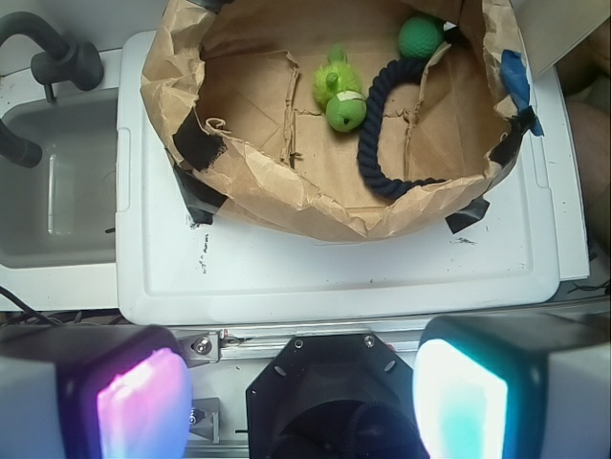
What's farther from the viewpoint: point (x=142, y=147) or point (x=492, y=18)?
Point (x=142, y=147)
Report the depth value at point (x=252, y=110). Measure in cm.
29.9 centimeters
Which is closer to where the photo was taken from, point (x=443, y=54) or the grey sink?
Point (x=443, y=54)
